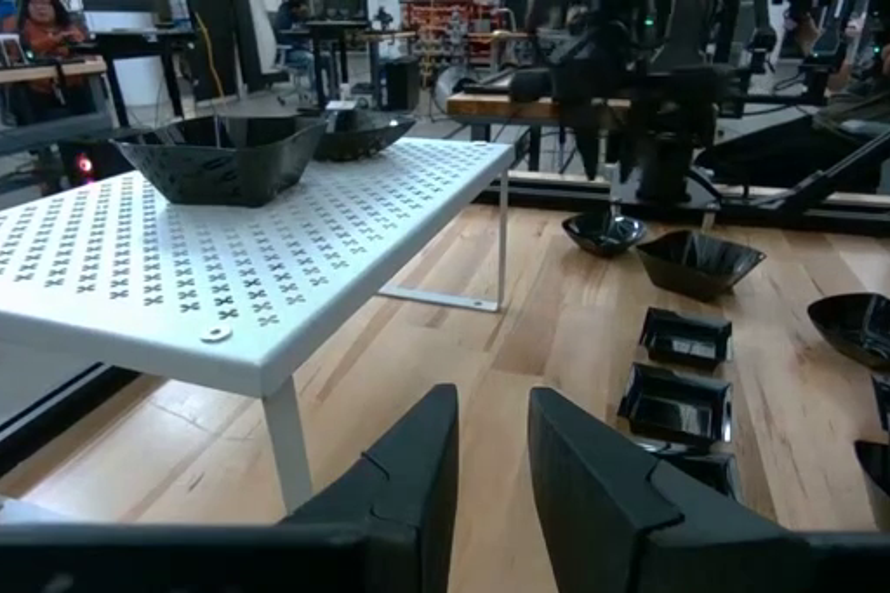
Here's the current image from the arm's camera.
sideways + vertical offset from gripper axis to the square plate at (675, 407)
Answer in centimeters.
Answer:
13.1 cm to the right, 11.9 cm down
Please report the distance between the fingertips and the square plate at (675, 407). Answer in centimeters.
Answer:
about 28.2 cm
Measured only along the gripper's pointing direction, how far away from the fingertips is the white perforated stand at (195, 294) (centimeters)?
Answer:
about 9.6 cm
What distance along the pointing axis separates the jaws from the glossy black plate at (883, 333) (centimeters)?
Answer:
about 29.1 cm
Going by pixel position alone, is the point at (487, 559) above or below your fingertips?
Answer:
below
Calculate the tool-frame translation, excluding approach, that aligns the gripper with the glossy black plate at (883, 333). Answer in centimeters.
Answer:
31.1 cm to the right, 9.6 cm down
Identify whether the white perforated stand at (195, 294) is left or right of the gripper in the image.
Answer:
left
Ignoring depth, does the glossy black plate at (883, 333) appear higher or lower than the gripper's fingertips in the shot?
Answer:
higher
